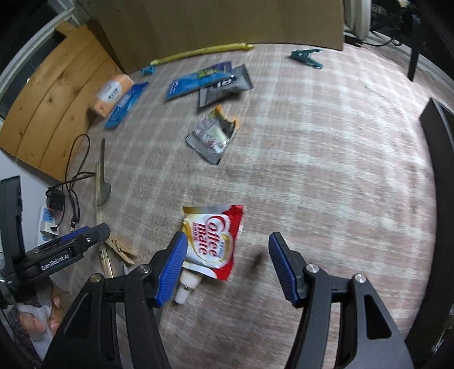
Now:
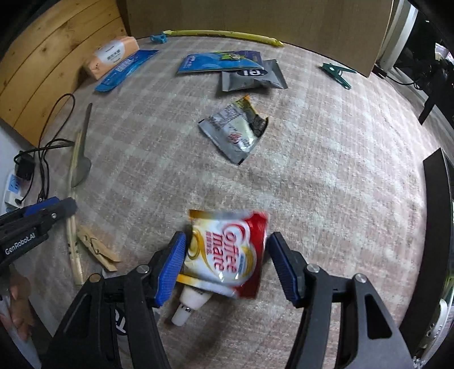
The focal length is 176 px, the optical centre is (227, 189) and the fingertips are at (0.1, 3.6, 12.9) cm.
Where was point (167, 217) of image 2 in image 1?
[168, 216]
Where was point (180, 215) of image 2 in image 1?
[178, 213]
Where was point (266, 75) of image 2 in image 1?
[235, 81]
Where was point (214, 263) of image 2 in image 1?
[199, 248]
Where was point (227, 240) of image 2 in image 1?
[209, 229]
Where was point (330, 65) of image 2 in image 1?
[298, 52]
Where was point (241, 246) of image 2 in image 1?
[221, 234]
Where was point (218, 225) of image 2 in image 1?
[203, 218]
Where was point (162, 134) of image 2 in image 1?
[159, 153]
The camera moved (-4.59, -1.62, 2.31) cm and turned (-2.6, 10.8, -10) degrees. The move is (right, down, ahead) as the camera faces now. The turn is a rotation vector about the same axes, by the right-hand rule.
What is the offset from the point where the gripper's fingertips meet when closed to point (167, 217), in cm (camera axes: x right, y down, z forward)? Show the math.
Match in image 1: (168, 216)
Lens distortion: small
Without the rotation = (168, 216) rotated by (2.6, -10.8, 10) degrees = (125, 195)
Disparity in x = 125 - 167 = -42 px
Pixels from centre = 125 - 227 = -102 px
Depth = (focal length × move right - pixels from centre × move ahead) / disparity = (176 × (-4.59) - (-102) × 2.31) / (-42) = (-807.84 - (-235.62)) / (-42) = -572.22 / (-42) = 13.6 cm
Right of the camera ≈ -4.9 cm
Down from the camera ≈ 2.2 cm
From the fingertips = (right, down, depth) - fingertips = (-4.9, 2.2, 13.6) - (0.1, 3.6, 12.9) = (-5.0, -1.4, 0.7) cm
Between the fingers? maybe
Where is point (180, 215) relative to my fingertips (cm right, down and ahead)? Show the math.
Match in image 1: (178, 213)
Lens distortion: small
Without the rotation = (178, 213) rotated by (2.6, -10.8, 10) degrees = (137, 194)
Disparity in x = 137 - 180 = -43 px
Pixels from centre = 137 - 227 = -90 px
Depth = (focal length × move right - pixels from centre × move ahead) / disparity = (176 × (-4.59) - (-90) × 2.31) / (-43) = (-807.84 - (-207.9)) / (-43) = -599.94 / (-43) = 14.0 cm
Right of the camera = (x - centre x) × depth / focal length = (180 - 227) × 14.0 / 176 = -3.7 cm
Down from the camera = (y - centre y) × depth / focal length = (215 - 189) × 14.0 / 176 = 2.1 cm
From the fingertips = (right, down, depth) - fingertips = (-3.7, 2.1, 14.0) - (0.1, 3.6, 12.9) = (-3.8, -1.5, 1.1) cm
Between the fingers? maybe
